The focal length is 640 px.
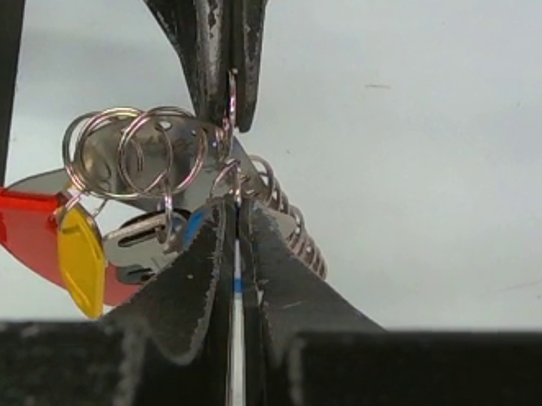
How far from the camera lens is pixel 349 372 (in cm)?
3.4

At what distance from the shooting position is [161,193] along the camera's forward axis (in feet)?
0.551

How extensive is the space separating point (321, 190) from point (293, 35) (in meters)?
0.173

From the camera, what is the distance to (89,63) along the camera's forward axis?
520mm

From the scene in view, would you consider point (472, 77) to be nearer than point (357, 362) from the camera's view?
No

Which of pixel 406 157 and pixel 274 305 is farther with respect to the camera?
pixel 406 157

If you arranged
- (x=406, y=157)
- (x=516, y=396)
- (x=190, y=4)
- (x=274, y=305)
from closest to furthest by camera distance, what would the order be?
(x=516, y=396) → (x=274, y=305) → (x=190, y=4) → (x=406, y=157)

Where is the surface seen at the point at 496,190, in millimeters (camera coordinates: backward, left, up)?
(-562, -194, 12)

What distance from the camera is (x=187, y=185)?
0.544 feet

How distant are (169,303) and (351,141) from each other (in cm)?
47.0

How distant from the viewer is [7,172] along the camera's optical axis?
1.484 feet

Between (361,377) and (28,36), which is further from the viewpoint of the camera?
(28,36)

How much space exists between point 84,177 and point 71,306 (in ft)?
0.875

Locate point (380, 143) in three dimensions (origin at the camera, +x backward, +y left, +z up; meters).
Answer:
(-0.554, -0.094, 0.052)

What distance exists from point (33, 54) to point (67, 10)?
0.061 metres

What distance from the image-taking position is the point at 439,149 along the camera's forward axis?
56.7 centimetres

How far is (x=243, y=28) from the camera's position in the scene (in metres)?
0.163

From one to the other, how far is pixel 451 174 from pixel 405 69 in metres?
0.119

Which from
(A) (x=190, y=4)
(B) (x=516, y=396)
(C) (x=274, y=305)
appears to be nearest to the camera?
(B) (x=516, y=396)

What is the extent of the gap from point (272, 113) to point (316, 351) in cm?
51.2

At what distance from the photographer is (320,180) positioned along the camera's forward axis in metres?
0.516

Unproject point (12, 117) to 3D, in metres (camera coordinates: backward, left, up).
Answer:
(-0.476, 0.198, 0.065)

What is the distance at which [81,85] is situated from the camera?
0.506 meters
